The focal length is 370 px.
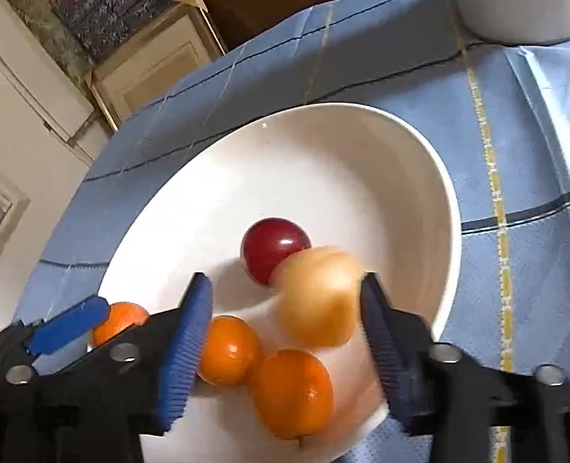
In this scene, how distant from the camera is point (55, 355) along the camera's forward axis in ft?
1.078

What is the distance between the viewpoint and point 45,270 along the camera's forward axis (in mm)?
466

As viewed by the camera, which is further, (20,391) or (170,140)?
(170,140)

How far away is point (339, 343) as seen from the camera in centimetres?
16.2

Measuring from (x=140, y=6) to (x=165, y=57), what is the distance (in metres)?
0.267

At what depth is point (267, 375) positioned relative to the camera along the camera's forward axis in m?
0.147

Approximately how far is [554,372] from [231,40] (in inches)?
48.57

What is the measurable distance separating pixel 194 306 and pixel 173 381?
3.0 cm

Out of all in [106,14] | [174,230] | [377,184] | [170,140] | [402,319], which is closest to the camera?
[402,319]

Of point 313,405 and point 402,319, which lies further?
point 313,405

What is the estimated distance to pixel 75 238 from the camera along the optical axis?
0.465 m

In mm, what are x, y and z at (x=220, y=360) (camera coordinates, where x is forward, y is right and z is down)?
(169, -31, 62)

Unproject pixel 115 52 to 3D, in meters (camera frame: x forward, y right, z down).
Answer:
(1.185, -0.648, -0.659)

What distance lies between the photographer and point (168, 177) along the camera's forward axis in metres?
0.408

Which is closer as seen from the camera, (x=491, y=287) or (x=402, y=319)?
(x=402, y=319)

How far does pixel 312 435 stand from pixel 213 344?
6.4 centimetres

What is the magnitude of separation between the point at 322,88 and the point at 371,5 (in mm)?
169

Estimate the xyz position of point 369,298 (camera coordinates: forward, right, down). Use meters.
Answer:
(0.110, 0.025, 0.021)

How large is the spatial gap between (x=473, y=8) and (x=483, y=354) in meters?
0.259

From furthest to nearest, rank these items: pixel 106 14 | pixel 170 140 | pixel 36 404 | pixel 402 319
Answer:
pixel 106 14, pixel 170 140, pixel 402 319, pixel 36 404

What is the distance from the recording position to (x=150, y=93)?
1.255 metres

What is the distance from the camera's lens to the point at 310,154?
26.5 cm

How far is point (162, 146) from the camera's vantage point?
1.572 ft
